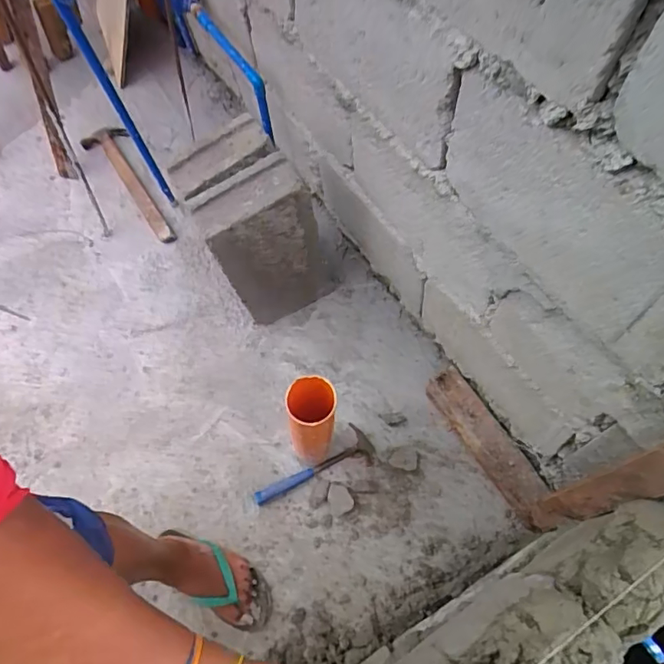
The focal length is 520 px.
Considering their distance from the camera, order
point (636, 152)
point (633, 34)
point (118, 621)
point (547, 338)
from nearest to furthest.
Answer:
point (118, 621)
point (633, 34)
point (636, 152)
point (547, 338)

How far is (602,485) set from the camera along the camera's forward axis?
0.723 m

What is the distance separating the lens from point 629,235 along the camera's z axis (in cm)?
53.4

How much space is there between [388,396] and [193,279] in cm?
58.4

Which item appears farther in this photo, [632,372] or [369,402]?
[369,402]

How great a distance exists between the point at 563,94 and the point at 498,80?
3.49 inches

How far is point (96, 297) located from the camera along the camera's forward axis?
4.500 feet

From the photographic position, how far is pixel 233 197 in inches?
37.47

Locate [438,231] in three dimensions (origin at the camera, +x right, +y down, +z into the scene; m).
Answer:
(0.181, -0.169, 0.882)

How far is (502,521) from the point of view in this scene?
3.487ft

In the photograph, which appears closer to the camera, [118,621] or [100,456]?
[118,621]

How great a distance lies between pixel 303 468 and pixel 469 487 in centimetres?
35.4

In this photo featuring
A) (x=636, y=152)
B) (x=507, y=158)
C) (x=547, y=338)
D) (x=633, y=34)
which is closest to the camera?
(x=633, y=34)

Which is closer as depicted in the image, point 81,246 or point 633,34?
point 633,34

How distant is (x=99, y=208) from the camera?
1450 millimetres

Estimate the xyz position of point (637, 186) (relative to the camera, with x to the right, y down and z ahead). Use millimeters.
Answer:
(291, -138, 497)

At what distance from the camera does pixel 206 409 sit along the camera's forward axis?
119.6 cm

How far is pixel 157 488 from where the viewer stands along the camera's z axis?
1.128 meters

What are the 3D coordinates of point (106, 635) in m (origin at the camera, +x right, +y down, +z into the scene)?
(-0.130, 0.174, 0.300)

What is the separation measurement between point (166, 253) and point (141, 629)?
1.205 m

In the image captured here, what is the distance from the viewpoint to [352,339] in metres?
1.252

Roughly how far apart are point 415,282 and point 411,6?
1.896 feet

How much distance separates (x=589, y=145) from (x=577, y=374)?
353 millimetres
